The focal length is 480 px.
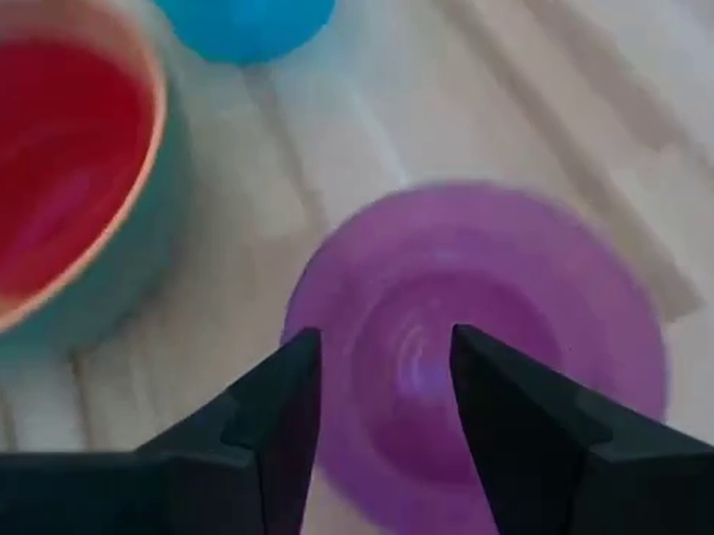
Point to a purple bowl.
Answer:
[500, 327]

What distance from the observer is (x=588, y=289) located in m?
0.197

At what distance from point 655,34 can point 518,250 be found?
141 millimetres

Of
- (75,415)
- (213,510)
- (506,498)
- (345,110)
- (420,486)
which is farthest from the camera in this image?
(345,110)

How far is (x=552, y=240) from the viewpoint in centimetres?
20.6

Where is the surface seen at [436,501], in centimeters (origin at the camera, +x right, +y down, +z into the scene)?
(2.8, 8.3, 17.1)

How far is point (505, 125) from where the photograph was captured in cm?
23.1

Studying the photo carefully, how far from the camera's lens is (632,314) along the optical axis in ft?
0.628

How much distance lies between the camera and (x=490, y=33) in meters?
0.254

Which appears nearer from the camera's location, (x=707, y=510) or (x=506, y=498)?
(x=707, y=510)

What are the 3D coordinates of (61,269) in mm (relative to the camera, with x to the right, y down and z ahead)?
(-128, 1, 206)

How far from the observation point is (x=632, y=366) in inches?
7.24

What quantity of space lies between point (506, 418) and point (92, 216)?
0.208 metres

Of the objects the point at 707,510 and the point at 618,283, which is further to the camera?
the point at 618,283

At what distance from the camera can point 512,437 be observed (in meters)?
0.078

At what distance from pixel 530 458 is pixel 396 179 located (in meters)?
0.169

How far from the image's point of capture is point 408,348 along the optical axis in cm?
19.5

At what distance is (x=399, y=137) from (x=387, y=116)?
1.4cm
